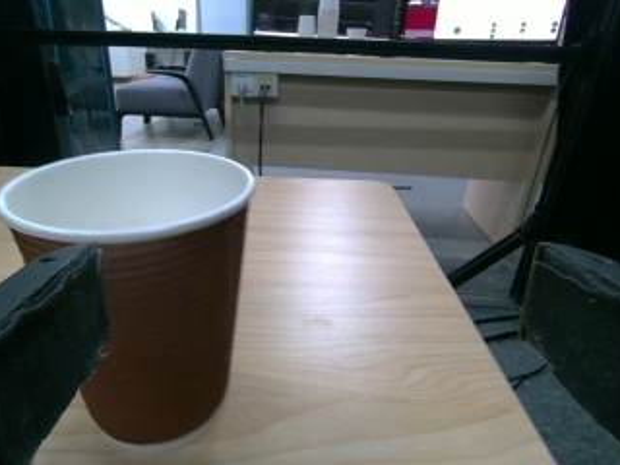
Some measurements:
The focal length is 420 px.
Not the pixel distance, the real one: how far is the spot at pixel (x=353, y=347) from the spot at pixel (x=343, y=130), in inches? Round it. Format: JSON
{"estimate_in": 57}
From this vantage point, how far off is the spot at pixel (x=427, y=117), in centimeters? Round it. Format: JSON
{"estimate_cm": 160}
